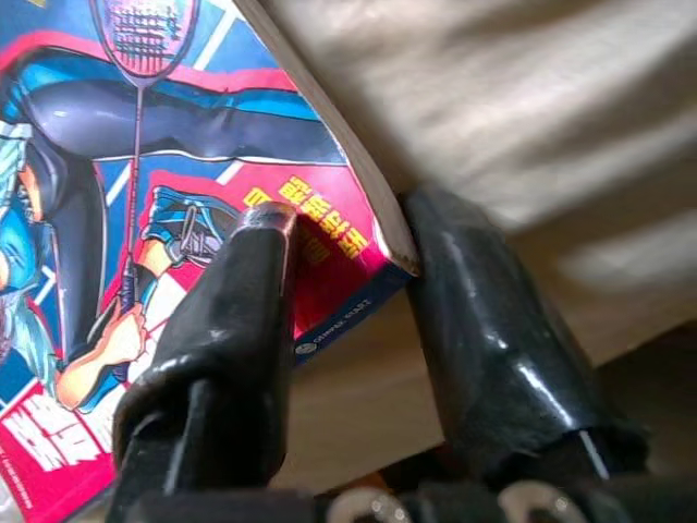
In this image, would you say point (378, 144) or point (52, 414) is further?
point (52, 414)

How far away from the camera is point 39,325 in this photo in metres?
0.159

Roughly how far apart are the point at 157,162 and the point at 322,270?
0.191ft

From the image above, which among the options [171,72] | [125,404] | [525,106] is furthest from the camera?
[171,72]

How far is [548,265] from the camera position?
0.330 ft

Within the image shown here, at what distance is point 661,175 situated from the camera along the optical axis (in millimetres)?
88

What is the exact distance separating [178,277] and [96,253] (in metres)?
0.037

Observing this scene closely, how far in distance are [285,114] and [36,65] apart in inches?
3.67

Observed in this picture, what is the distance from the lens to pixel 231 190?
4.27 inches

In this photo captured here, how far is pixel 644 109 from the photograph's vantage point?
3.20 inches

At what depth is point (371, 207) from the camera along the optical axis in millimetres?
89

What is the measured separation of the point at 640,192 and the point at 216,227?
0.322 ft

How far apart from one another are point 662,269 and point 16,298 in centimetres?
20.7

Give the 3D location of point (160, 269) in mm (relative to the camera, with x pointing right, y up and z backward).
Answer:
(-53, -4, -125)

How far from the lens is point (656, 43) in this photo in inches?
3.05

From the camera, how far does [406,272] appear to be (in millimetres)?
89

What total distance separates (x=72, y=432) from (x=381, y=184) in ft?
0.484

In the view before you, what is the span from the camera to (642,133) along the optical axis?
0.083 meters

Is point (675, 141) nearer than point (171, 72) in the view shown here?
Yes

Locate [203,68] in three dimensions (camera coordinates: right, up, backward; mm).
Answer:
(-35, 47, -107)

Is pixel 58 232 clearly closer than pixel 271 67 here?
No

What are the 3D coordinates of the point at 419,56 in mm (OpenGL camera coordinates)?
(16, 43, -92)

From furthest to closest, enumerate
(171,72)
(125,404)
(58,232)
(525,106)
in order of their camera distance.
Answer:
(58,232)
(171,72)
(525,106)
(125,404)
